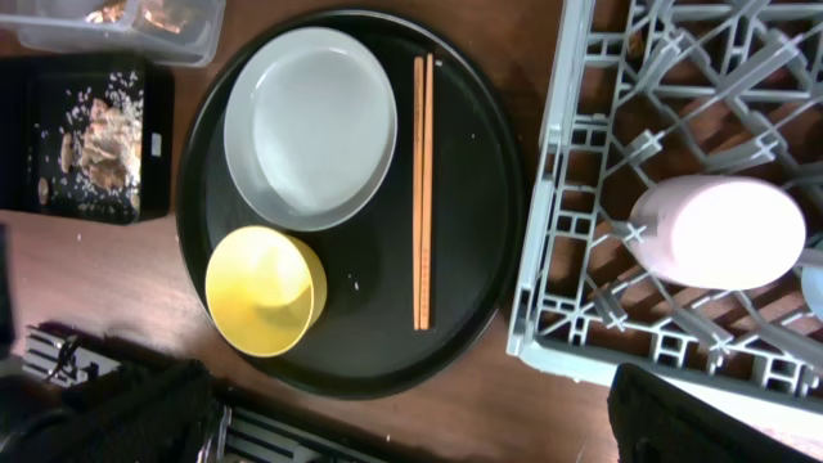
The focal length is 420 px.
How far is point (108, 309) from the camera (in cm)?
51.9
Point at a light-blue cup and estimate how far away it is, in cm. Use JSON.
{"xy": [813, 290], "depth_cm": 26.3}
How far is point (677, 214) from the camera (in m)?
0.22
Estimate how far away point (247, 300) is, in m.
0.42
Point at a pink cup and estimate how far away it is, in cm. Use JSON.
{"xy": [720, 232], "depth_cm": 21.4}
